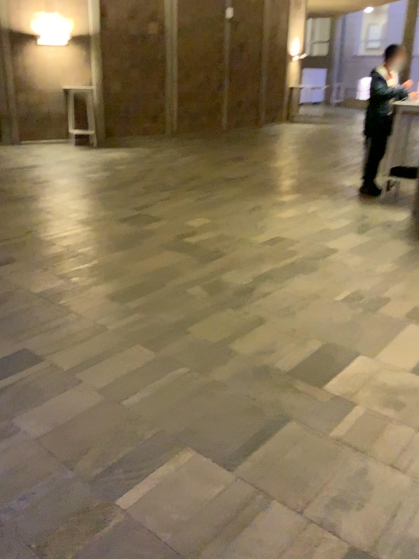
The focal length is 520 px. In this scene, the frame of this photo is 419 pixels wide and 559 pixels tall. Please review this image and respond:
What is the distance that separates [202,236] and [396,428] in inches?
112

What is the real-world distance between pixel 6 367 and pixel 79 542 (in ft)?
3.96

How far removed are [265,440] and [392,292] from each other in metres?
1.92

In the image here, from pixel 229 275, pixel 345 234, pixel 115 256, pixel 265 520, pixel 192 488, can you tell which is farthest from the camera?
pixel 345 234

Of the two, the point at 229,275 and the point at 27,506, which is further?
the point at 229,275

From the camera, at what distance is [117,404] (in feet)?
7.90

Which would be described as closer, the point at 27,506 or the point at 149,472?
the point at 27,506

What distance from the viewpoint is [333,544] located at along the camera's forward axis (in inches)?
67.9

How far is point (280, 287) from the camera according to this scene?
3.71 metres

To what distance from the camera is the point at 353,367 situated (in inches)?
108

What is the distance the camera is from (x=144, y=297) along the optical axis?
352 cm

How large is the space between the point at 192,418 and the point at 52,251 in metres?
2.51

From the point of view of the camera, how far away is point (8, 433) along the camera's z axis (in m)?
2.19

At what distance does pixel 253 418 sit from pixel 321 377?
20.0 inches

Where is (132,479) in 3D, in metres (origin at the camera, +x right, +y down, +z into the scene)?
(-0.29, 0.75, 1.97)

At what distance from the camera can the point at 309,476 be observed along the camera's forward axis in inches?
79.1

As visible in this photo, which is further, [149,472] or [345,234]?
[345,234]

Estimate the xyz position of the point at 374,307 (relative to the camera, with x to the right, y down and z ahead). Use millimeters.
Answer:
(1100, 183, 3452)

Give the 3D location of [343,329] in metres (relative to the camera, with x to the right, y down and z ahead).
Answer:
(0.81, 0.30, 3.15)

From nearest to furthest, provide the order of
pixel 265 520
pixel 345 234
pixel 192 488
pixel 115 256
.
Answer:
pixel 265 520
pixel 192 488
pixel 115 256
pixel 345 234

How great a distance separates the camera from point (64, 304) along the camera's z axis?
3.38 metres

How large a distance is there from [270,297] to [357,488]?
5.68 ft

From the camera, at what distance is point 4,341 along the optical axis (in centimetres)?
291
